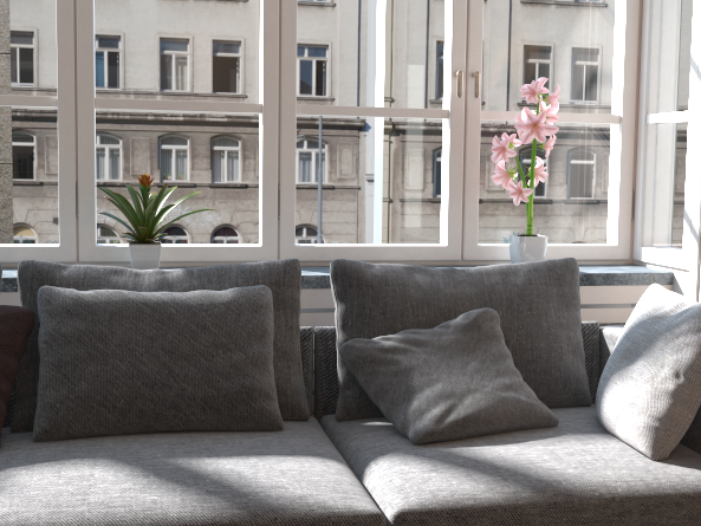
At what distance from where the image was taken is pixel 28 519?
223 centimetres

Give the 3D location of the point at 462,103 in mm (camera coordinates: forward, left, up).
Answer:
(3839, -414, 588)

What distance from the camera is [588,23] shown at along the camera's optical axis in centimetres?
5158

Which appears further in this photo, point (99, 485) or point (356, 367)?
point (356, 367)

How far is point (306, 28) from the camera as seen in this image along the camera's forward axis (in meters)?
56.5

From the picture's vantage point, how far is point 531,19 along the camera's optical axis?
52226 mm

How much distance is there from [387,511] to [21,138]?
58.6 m

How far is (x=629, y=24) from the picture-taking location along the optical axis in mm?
3943

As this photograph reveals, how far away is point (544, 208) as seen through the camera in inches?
2065

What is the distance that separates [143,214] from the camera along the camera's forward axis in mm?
3491

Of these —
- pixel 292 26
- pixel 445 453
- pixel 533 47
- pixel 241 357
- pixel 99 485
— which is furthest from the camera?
pixel 533 47

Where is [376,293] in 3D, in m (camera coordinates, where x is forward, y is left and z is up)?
(3.19, -0.08, -0.09)

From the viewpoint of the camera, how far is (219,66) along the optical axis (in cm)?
5718

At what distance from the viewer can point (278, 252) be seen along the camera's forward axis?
12.4 ft

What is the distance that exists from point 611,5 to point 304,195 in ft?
61.7

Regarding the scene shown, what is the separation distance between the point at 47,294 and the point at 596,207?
5068 cm

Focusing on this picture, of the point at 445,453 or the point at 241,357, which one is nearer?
the point at 445,453

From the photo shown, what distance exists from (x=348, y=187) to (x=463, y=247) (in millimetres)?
52959

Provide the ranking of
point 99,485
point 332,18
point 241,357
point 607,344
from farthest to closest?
point 332,18 > point 607,344 > point 241,357 > point 99,485

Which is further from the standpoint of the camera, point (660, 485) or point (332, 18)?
point (332, 18)

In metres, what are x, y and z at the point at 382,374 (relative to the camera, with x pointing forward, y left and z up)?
(2.97, -0.09, -0.32)

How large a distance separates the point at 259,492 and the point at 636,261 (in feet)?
7.11

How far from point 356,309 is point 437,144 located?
51.0 metres
